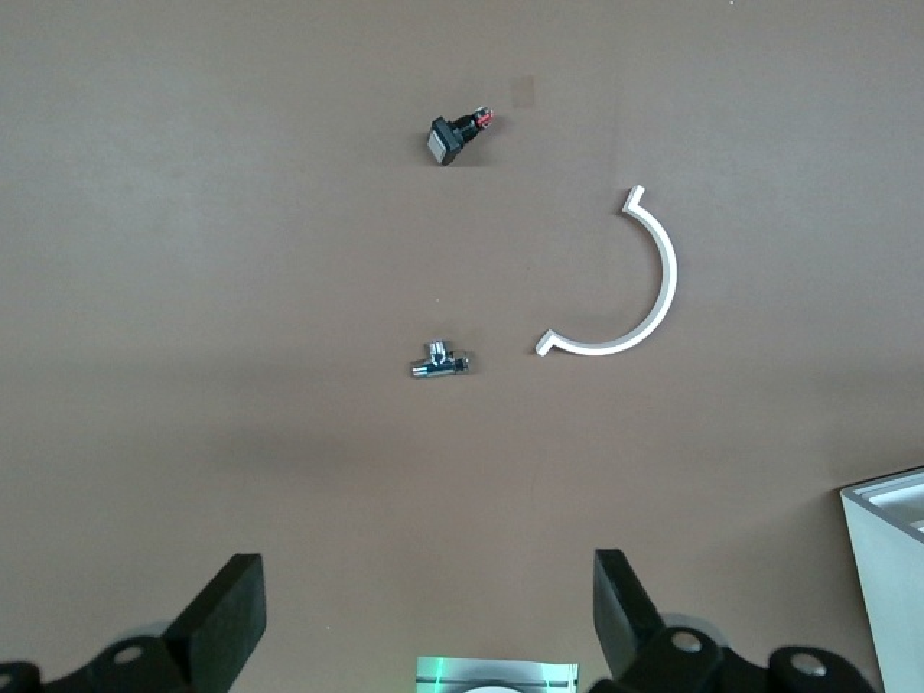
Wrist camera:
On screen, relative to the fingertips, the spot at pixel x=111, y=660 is lower.
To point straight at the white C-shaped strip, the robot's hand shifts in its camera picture up.
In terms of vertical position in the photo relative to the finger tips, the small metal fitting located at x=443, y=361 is further up.
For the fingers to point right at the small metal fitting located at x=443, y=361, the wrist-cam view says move up.
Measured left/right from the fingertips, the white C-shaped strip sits 0.096 m to the right.
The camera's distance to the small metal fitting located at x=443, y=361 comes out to 0.582 m.
